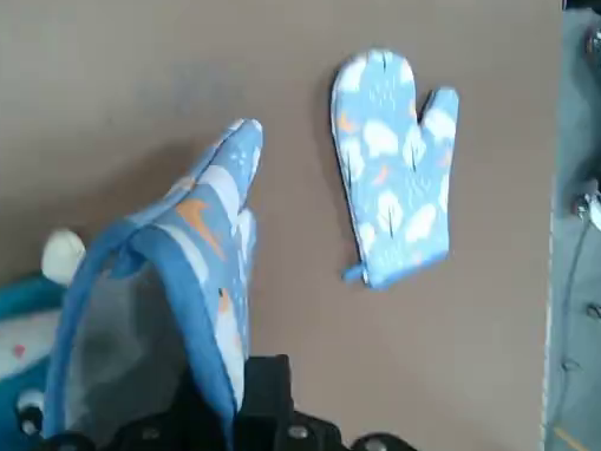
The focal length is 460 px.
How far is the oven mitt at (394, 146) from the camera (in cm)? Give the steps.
Real size ~ 25.7 cm
Opposite edges: (394, 53), (394, 281)
Size in the image = 281 - 53 = 228 px
Distance = focal length * real size / size in the image = 460 * 25.7 / 228 = 51.9 cm
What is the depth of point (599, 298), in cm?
224.8
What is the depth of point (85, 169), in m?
0.39
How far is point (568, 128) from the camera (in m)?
1.79
